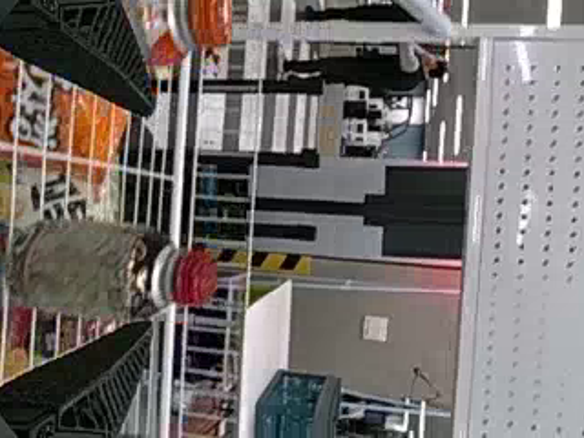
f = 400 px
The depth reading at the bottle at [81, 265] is 0.8 ft.
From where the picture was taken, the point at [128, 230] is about 0.9 ft away.
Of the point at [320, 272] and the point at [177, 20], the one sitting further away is the point at [320, 272].
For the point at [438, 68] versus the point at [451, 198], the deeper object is the point at [438, 68].
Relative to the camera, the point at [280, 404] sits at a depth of 4.3 ft.
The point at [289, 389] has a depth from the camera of 4.6 ft.
